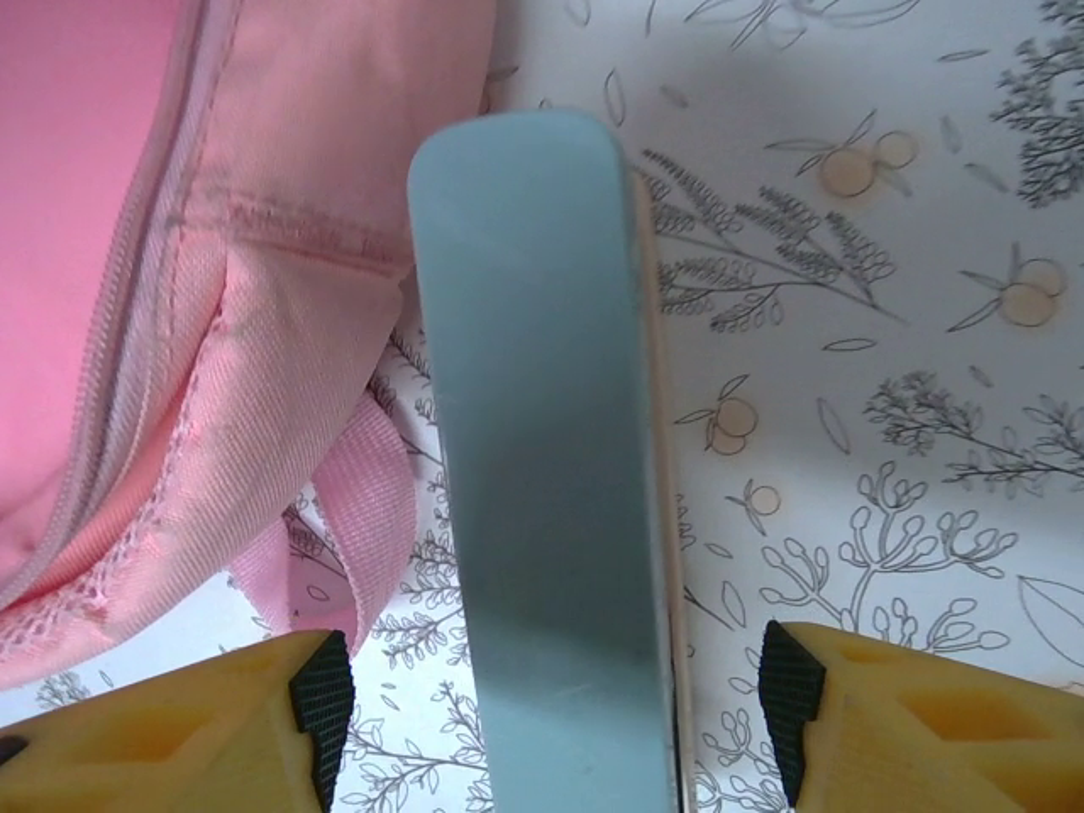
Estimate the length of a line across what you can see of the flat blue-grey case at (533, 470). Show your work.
True span ≈ 3.2 cm
Edge pixels: (448, 481), (657, 455)
Span in pixels = √((657 - 448)² + (481 - 455)²) = 211 px
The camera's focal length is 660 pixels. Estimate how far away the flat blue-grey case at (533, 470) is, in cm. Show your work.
Depth = focal length × true span / span in pixels = 660 × 3.2 / 211 = 10.0 cm
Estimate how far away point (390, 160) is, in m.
0.126
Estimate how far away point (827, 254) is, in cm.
14.9
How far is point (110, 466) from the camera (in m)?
0.111
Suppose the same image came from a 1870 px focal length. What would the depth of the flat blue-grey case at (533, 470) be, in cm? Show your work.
Depth = focal length × true span / span in pixels = 1870 × 3.2 / 211 = 28.4 cm
